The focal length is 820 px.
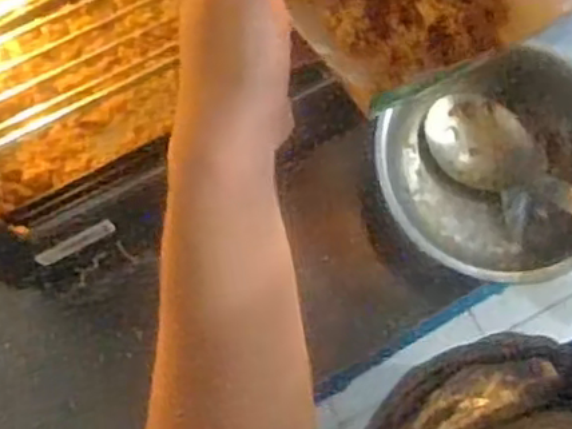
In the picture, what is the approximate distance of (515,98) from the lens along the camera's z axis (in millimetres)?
730

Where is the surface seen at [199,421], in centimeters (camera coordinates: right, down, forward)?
(-3.9, 9.3, 38.8)

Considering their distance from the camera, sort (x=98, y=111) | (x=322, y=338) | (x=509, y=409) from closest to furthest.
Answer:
(x=509, y=409)
(x=98, y=111)
(x=322, y=338)

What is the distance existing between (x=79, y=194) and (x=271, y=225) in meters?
0.271

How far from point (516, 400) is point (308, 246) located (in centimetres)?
32.0

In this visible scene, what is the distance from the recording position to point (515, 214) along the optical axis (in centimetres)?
72.1

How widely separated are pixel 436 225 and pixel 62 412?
0.360 m

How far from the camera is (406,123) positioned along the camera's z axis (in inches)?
29.06

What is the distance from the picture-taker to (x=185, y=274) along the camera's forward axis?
37.9cm

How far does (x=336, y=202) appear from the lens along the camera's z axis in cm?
78.6

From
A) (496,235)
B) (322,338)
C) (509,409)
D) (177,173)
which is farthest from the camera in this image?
(322,338)

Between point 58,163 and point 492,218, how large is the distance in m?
0.370

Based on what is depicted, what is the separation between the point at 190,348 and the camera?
0.385 meters

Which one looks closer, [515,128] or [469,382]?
[469,382]

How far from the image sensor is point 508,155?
0.726 m

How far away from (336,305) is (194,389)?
1.358ft

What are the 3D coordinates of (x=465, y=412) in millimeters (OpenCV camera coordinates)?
(112, 121, 519)

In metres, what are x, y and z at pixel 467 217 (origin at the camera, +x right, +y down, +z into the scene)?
(0.161, 0.002, 0.726)

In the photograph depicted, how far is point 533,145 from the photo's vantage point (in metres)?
0.721

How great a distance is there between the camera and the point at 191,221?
0.374 meters

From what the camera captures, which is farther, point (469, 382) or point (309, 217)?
point (309, 217)

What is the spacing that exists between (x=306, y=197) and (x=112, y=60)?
0.241 metres

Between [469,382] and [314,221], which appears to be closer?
[469,382]
